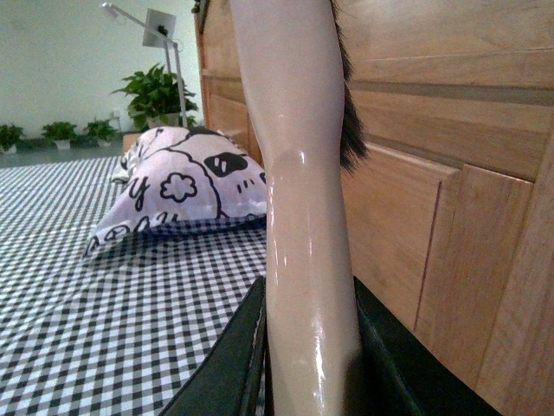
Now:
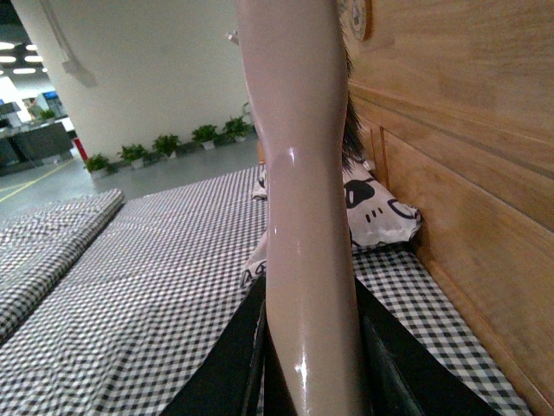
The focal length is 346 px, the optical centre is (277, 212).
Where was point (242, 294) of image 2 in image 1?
[85, 266]
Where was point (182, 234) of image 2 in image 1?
[8, 210]
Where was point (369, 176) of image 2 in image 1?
[242, 151]
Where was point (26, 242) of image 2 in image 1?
out of view
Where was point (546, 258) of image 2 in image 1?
[403, 183]
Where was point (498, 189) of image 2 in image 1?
[364, 129]
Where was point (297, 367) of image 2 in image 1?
moved
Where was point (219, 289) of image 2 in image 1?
[53, 262]
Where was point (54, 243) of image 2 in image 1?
out of view
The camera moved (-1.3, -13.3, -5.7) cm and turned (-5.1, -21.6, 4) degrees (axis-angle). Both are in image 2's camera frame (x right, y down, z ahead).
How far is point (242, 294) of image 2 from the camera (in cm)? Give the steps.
Same point in image 1: (85, 266)
Lens distortion: small
Without the rotation = (85, 266) rotated by (5.1, 21.6, -4) degrees = (235, 237)
Disparity in y = 237 - 294 = -57 px
Pixels from centre = 237 - 212 = 25 px
Depth = (focal length * move down - pixels from centre * move ahead) / disparity = (346 * (-13.3) - 25 * (-5.7)) / (-57) = (-4601.8 - (-142.5)) / (-57) = -4459.3 / (-57) = 78.2 cm
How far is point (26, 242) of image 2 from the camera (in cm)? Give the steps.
Same point in image 1: out of view, so can't triangulate
Depth ≈ 124.2 cm
